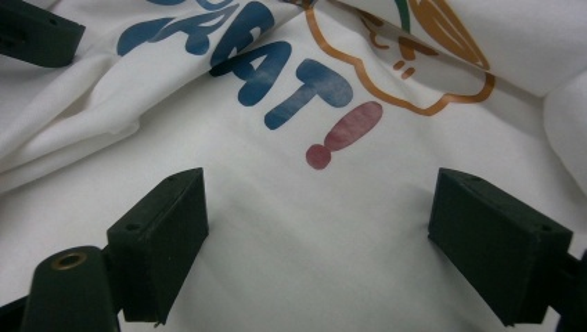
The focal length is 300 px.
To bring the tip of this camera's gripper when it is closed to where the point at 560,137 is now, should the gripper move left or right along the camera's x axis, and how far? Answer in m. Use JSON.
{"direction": "right", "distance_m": 0.090}

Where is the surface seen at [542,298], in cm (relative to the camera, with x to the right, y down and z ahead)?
(5.2, 2.8, 6.2)

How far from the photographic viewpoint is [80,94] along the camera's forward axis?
0.380 feet

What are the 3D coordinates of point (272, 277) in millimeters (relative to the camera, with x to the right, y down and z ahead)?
(-7, 38, 103)

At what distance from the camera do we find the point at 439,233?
8.9 cm

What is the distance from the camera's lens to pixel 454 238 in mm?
83

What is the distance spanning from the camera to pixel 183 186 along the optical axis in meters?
0.079

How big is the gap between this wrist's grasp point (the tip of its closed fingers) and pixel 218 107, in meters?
0.051

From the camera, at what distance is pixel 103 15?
0.532ft

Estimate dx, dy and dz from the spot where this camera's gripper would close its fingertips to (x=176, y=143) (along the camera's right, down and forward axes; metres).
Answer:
(-0.054, -0.015, 0.004)

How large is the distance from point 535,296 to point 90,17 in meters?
0.217

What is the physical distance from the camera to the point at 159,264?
2.47 inches

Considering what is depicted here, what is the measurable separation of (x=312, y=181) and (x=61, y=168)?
95 millimetres

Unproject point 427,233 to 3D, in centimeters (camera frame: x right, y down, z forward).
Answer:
(4.4, 2.2, 9.8)

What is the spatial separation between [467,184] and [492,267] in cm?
2.1

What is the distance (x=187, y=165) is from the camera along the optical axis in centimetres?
10.9

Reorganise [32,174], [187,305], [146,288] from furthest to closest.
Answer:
[32,174] > [187,305] > [146,288]

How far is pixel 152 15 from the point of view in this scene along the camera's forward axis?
6.38 inches

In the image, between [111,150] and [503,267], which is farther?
[111,150]

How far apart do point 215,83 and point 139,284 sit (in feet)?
0.303

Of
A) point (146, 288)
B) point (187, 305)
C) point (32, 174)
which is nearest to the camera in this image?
point (146, 288)

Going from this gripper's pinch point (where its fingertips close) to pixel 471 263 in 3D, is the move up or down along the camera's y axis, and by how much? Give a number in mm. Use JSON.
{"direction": "down", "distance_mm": 19}

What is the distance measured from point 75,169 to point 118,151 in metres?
0.016

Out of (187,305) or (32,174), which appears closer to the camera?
(187,305)

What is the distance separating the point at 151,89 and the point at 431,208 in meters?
0.108

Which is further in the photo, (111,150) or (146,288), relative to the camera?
(111,150)

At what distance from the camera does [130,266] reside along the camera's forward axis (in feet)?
0.193
